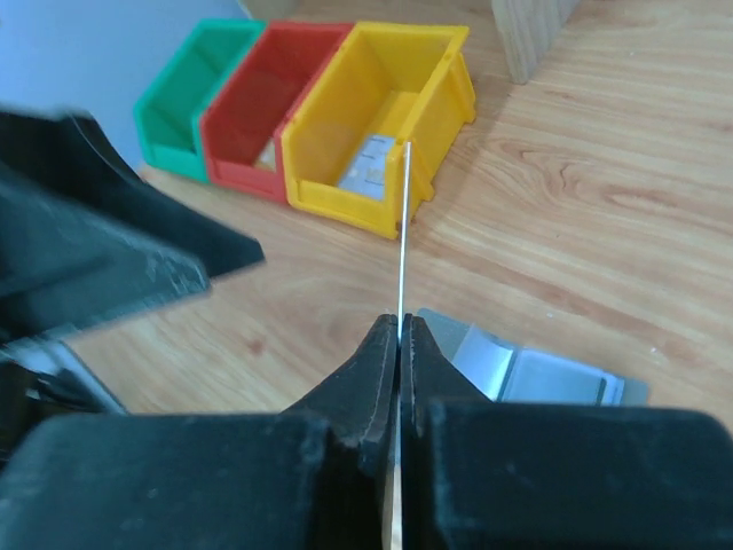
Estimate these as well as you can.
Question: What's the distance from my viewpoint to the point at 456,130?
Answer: The depth is 44.3 cm.

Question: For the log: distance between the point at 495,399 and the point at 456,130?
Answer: roughly 24.9 cm

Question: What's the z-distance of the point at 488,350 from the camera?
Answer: I'd estimate 32.1 cm.

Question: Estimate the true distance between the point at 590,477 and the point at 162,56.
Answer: That's roughly 77.0 cm.

